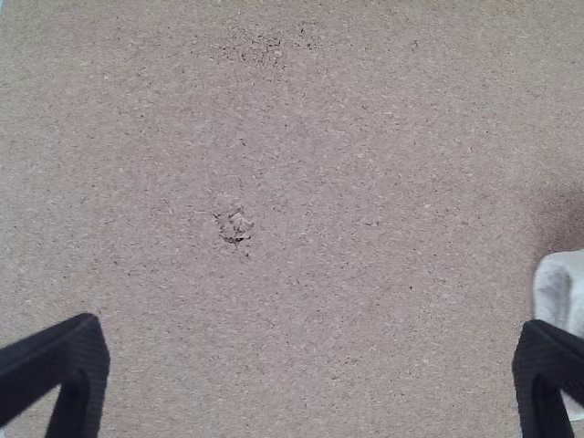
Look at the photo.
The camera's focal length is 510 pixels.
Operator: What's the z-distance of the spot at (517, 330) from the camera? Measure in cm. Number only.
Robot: 20.6
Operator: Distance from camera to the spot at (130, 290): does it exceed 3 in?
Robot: Yes.
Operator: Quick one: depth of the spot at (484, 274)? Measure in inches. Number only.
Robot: 8.0
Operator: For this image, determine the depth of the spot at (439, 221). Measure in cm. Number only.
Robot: 19.9
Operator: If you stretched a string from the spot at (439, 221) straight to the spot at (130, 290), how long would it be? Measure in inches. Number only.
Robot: 5.0
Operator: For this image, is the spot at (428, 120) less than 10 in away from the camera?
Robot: Yes.
